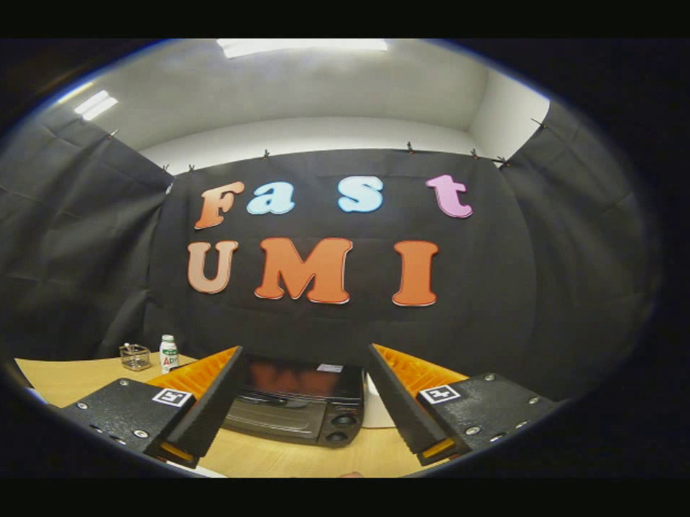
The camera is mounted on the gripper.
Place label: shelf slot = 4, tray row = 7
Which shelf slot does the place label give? The label gives shelf slot 4.
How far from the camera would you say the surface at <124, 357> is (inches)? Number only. 16
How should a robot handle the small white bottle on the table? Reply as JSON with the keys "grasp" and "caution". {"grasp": "close the jaws gently around the sides of the body", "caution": "keep it upright and avoid squeezing hard"}
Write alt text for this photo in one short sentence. A fisheye view from a gripper shows a wooden table in front of a black curtain with colorful letters on it.
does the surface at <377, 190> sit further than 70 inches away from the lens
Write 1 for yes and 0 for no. 0
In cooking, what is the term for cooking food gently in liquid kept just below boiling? Simmering
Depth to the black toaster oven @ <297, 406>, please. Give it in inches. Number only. 11
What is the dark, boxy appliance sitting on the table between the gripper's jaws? A toaster oven
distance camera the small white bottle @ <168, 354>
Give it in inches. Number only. 18
